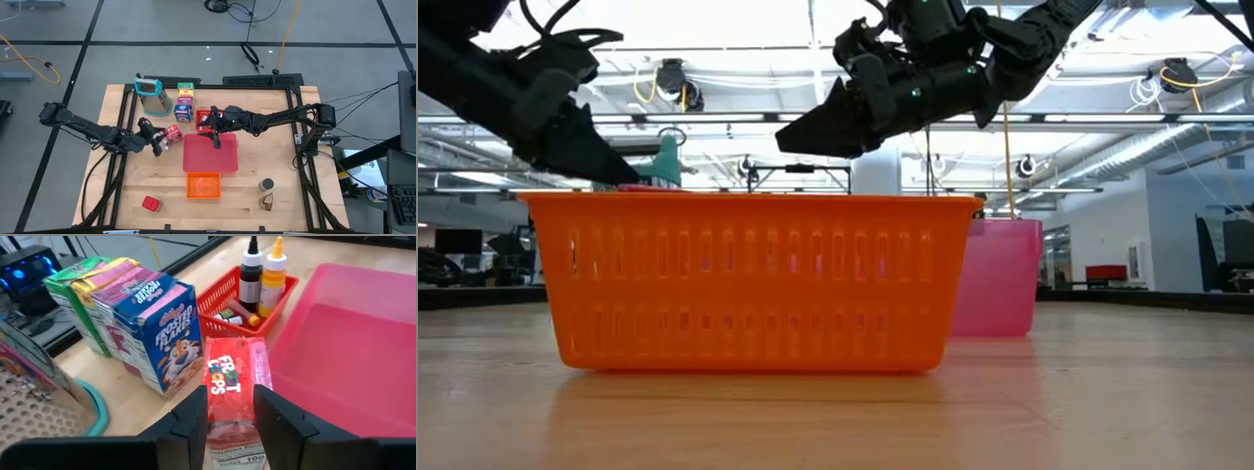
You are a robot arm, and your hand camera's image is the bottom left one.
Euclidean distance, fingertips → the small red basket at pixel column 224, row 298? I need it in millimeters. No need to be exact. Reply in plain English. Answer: Something like 275 millimeters.
